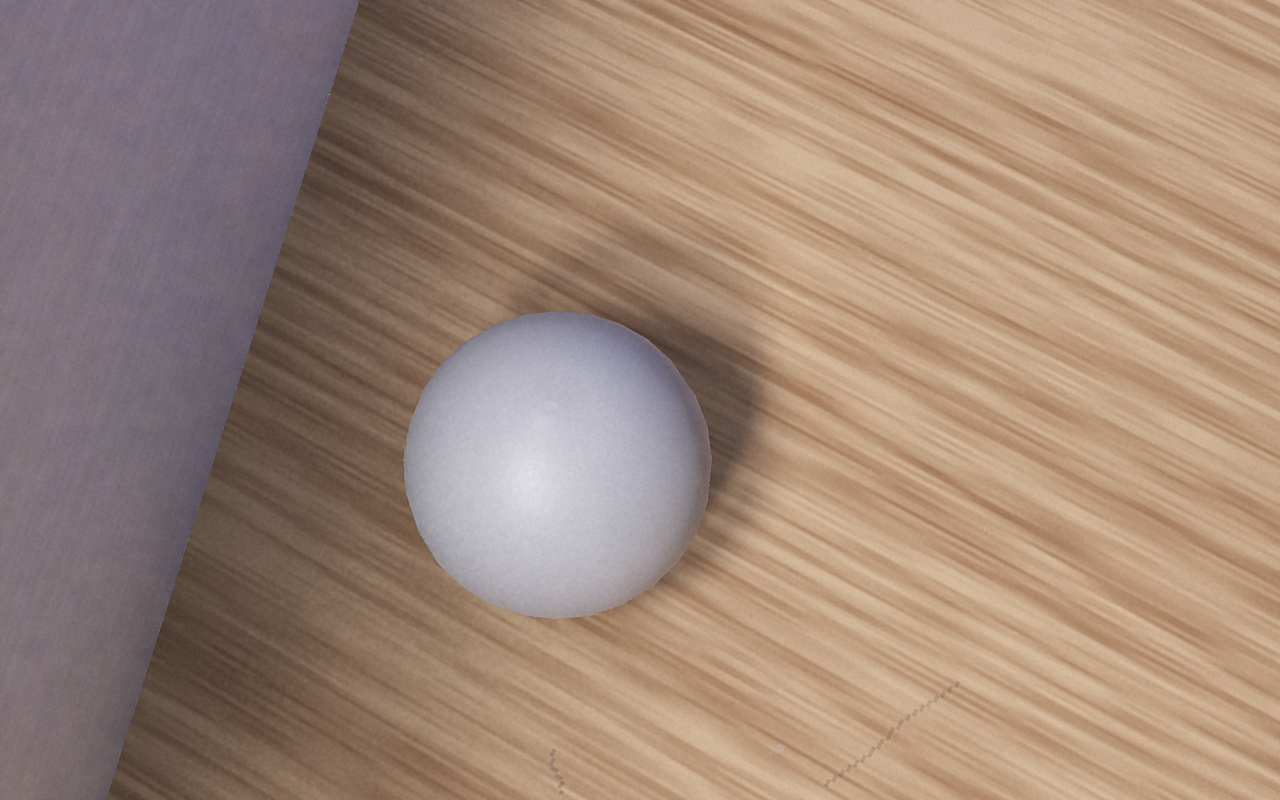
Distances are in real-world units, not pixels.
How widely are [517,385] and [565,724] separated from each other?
7.3cm

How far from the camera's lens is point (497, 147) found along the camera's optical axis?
1.362 ft

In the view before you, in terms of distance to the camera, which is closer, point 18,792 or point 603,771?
point 18,792

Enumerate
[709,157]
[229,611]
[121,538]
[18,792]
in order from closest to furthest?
[18,792] < [121,538] < [229,611] < [709,157]

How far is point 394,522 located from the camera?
38.4 centimetres

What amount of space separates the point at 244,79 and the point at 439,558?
97 millimetres

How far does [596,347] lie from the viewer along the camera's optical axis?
341 millimetres

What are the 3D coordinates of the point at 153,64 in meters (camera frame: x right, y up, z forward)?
(-0.079, 0.054, 0.314)

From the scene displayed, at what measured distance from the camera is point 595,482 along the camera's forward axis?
33.1 cm

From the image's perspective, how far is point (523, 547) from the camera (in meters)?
0.333

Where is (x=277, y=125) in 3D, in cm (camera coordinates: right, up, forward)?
(-7.2, 5.5, 38.7)

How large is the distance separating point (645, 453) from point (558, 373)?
0.067 feet

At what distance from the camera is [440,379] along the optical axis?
346 millimetres

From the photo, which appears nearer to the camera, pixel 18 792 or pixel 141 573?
pixel 18 792

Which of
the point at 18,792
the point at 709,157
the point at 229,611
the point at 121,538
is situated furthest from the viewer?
the point at 709,157

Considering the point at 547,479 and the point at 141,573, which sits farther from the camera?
the point at 141,573

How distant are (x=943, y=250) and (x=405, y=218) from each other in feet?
0.372

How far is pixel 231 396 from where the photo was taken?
39.2cm

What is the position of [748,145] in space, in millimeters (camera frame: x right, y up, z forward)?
(23, 55, 415)

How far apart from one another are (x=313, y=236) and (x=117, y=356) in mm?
90

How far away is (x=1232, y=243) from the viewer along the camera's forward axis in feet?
1.330

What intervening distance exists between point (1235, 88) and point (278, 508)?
222mm

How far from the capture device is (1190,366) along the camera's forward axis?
1.296 feet
